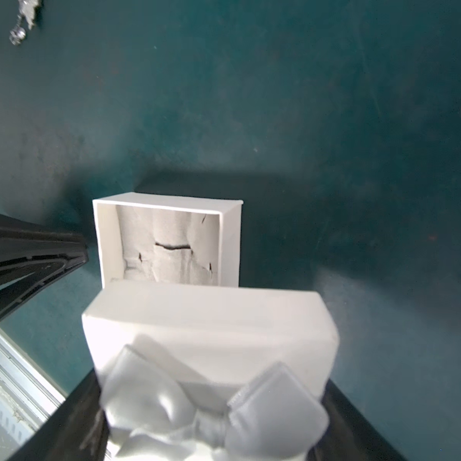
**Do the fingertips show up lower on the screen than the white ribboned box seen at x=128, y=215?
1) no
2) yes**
2

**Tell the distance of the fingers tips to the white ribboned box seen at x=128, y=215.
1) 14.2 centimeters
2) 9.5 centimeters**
2

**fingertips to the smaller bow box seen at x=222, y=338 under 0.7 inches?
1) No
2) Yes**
1

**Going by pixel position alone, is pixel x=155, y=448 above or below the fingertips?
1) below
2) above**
1

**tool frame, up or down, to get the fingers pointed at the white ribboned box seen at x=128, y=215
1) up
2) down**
1

